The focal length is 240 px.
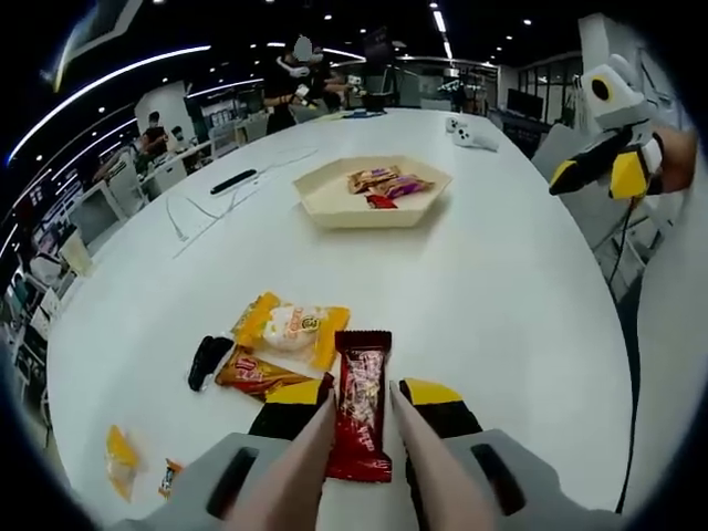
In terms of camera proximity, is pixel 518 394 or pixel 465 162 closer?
pixel 518 394

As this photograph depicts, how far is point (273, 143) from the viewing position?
797mm

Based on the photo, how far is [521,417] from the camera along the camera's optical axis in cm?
10.0

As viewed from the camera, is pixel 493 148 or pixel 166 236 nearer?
pixel 166 236

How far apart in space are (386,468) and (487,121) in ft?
5.531

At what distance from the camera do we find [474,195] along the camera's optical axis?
0.308 metres

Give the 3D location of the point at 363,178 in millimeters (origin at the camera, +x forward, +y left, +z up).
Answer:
(317, -5, 134)

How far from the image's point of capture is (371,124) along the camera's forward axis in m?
0.860

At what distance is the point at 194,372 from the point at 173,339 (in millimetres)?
64

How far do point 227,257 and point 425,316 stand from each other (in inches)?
8.98

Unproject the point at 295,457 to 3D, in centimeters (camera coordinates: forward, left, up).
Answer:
(4.8, 1.8, -5.2)

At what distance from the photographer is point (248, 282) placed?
21.3 cm

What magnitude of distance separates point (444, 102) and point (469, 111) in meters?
0.576

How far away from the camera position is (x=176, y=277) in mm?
233

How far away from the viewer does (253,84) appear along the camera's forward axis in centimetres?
350.7

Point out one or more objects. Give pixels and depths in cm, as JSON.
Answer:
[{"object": "tray", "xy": [332, 199], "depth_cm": 31.4}, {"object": "red packet", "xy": [361, 404], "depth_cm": 11.5}]

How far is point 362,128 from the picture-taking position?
2.560ft

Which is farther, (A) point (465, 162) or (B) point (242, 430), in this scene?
(A) point (465, 162)
